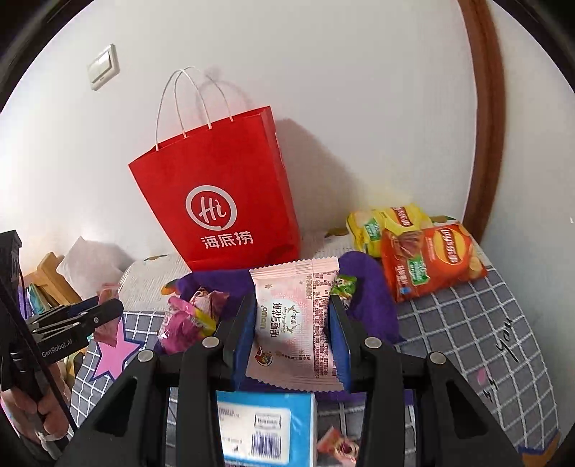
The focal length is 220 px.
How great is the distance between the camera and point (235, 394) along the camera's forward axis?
0.193 metres

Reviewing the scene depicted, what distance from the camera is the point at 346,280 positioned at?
1.008ft

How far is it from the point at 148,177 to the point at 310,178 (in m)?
0.296

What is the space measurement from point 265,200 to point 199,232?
0.430 ft

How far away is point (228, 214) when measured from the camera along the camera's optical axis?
0.325 meters

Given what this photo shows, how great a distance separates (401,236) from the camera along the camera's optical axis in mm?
316

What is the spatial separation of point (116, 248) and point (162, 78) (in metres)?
0.502

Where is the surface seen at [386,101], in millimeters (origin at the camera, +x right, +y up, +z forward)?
(174, 264, 319)

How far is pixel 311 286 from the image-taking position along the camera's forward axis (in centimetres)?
11.0

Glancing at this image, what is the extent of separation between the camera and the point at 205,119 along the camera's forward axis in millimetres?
335

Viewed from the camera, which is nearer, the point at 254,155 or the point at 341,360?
the point at 341,360

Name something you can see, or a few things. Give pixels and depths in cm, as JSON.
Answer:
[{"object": "blue tissue box", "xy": [266, 428], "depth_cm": 16.1}, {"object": "checked bedspread", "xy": [467, 323], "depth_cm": 23.9}, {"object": "pale pink nougat packet", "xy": [295, 323], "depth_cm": 10.0}, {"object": "purple cloth", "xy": [370, 298], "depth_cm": 28.9}, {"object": "red paper bag", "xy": [219, 201], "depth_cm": 30.9}, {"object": "magenta pack", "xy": [187, 316], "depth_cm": 28.2}]

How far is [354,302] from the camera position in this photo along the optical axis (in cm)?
31.1

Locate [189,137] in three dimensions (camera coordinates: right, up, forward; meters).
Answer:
(-0.136, 0.141, 0.246)

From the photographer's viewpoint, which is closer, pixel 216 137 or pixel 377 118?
pixel 216 137

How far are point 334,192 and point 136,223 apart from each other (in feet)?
1.612

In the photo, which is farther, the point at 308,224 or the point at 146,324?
the point at 308,224

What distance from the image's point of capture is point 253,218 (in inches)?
13.03
